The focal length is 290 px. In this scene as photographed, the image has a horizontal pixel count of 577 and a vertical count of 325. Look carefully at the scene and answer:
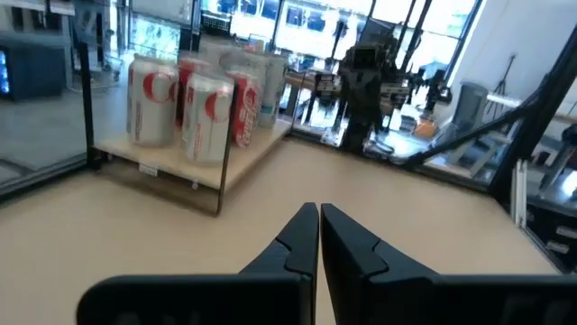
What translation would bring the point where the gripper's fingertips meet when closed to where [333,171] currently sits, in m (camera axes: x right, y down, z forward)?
(0.079, -0.005, 0.510)

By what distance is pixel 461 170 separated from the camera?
753 mm

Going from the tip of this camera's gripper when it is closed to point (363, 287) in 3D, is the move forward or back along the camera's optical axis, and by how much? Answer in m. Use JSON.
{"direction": "back", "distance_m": 0.049}

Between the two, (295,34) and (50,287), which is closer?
(50,287)

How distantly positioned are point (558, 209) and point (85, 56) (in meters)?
0.96

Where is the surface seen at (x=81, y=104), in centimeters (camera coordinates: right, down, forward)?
(-207.7, -60.5, 286.4)

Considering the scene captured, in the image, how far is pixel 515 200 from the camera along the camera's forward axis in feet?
2.02

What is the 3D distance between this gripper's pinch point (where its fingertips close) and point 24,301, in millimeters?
246

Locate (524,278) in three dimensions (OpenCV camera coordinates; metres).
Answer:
(0.028, 0.014, 0.035)

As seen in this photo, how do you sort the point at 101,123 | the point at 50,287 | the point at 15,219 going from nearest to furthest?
the point at 50,287, the point at 15,219, the point at 101,123

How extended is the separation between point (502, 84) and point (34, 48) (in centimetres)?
466.3

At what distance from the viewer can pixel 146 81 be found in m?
0.38

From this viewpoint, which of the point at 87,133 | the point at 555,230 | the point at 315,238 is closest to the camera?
the point at 315,238

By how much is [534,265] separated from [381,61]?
1.372 ft

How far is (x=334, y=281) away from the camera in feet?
0.28

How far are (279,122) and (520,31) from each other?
11.896 ft

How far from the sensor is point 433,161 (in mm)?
783

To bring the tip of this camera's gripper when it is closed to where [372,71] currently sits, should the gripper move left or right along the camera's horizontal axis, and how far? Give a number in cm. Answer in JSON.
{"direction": "right", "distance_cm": 14.0}

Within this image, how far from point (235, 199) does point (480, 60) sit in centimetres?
376.5

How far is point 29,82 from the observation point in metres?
2.58

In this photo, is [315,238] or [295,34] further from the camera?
[295,34]

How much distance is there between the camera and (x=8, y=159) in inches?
69.46

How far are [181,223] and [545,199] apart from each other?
0.82 meters

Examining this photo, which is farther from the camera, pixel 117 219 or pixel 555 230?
pixel 555 230

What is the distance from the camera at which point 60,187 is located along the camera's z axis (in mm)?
361

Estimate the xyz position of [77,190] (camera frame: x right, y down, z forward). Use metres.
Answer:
(-0.269, 0.031, 0.364)

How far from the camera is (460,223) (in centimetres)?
53.3
